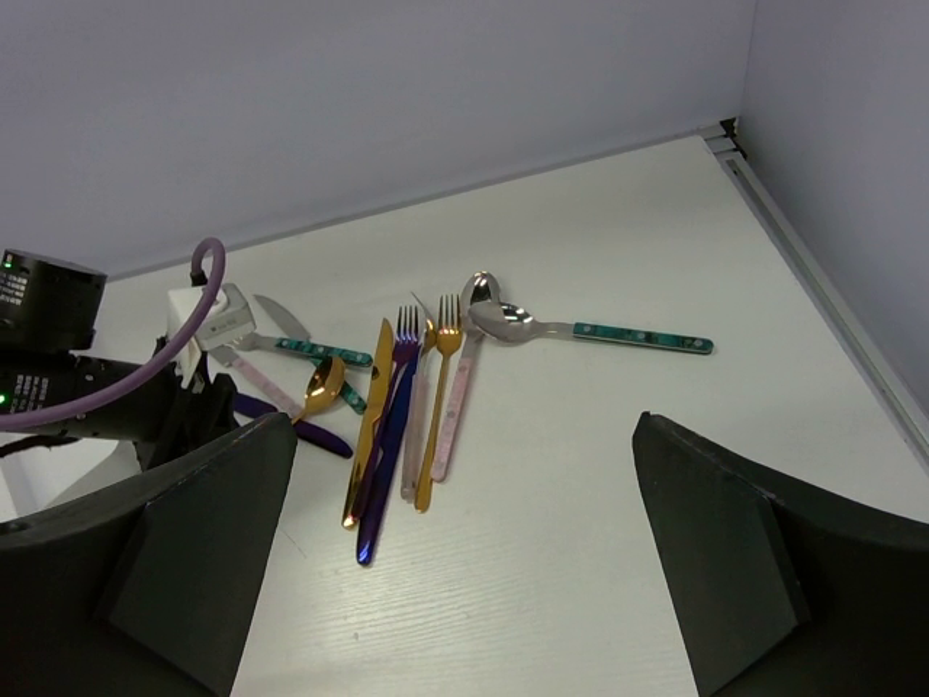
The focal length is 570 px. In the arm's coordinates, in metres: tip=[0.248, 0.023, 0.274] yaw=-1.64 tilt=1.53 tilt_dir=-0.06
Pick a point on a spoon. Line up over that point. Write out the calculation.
Spoon: at (324, 385)
Where the gripper would land: (563, 646)
Gap right in the picture ≈ -0.191 m
Gap up in the picture ≈ 0.219 m
Picture right, in the arm's axes = (cos(yaw), sin(yaw)) = (cos(-1.64), sin(-1.64)) = (-0.069, -0.998)
Picture up, in the arm's axes = (-sin(yaw), cos(yaw)) = (0.998, -0.069)
Move = gap right × picture right + gap up × picture up = -0.191 × (-0.069, -0.998) + 0.219 × (0.998, -0.069) = (0.232, 0.176) m
New position = tip + move = (0.248, 0.023) + (0.232, 0.176) = (0.480, 0.199) m
Length of the move = √(0.232² + 0.176²) = 0.291 m
Lined up before the move (within 0.02 m)? 0.291 ≥ 0.02, so no
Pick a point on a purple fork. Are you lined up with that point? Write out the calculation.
Purple fork: at (408, 320)
Where the gripper would land: (563, 646)
Gap right in the picture ≈ -0.120 m
Gap up in the picture ≈ 0.295 m
Picture right, in the arm's axes = (cos(yaw), sin(yaw)) = (cos(-1.64), sin(-1.64)) = (-0.069, -0.998)
Picture up, in the arm's axes = (-sin(yaw), cos(yaw)) = (0.998, -0.069)
Move = gap right × picture right + gap up × picture up = -0.120 × (-0.069, -0.998) + 0.295 × (0.998, -0.069) = (0.303, 0.099) m
New position = tip + move = (0.248, 0.023) + (0.303, 0.099) = (0.551, 0.122) m
Length of the move = √(0.303² + 0.099²) = 0.319 m
Lined up (within 0.02 m)? 0.319 ≥ 0.02, so no
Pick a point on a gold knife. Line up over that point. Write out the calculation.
Gold knife: at (382, 369)
Where the gripper would land: (563, 646)
Gap right in the picture ≈ -0.142 m
Gap up in the picture ≈ 0.239 m
Picture right, in the arm's axes = (cos(yaw), sin(yaw)) = (cos(-1.64), sin(-1.64)) = (-0.069, -0.998)
Picture up, in the arm's axes = (-sin(yaw), cos(yaw)) = (0.998, -0.069)
Move = gap right × picture right + gap up × picture up = -0.142 × (-0.069, -0.998) + 0.239 × (0.998, -0.069) = (0.248, 0.125) m
New position = tip + move = (0.248, 0.023) + (0.248, 0.125) = (0.496, 0.148) m
Length of the move = √(0.248² + 0.125²) = 0.278 m
Lined up before the move (within 0.02 m)? 0.278 ≥ 0.02, so no
